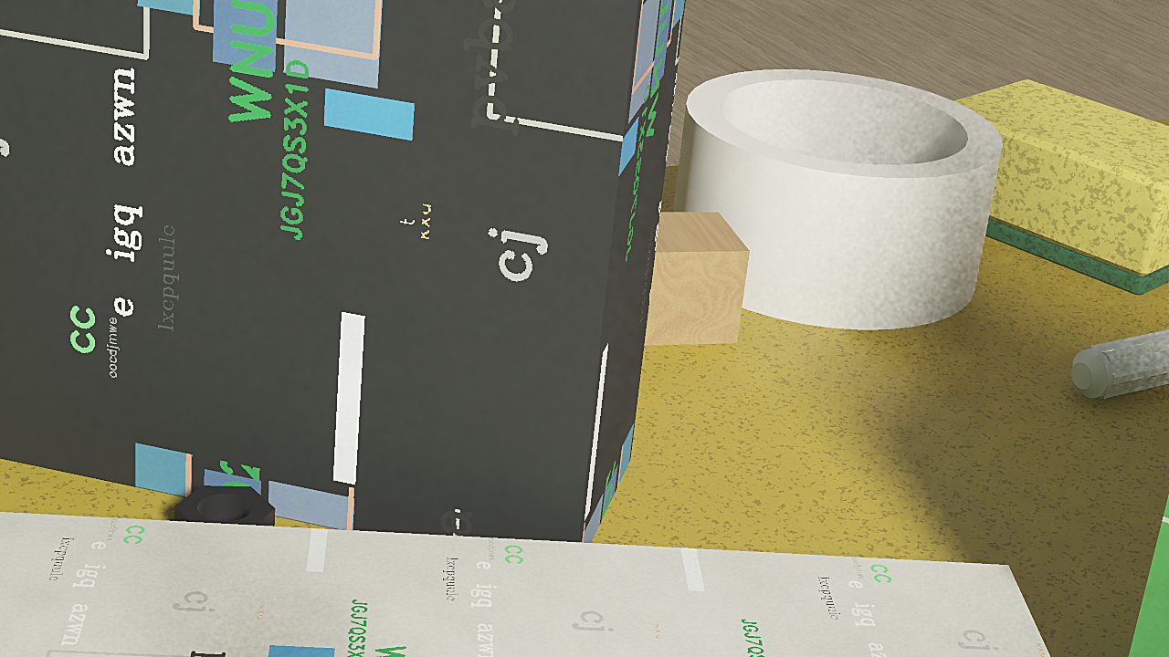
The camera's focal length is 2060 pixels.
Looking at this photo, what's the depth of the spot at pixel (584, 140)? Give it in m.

0.42

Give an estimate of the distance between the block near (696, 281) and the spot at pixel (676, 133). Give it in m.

2.83

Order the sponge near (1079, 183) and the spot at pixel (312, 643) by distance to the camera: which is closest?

spot at pixel (312, 643)

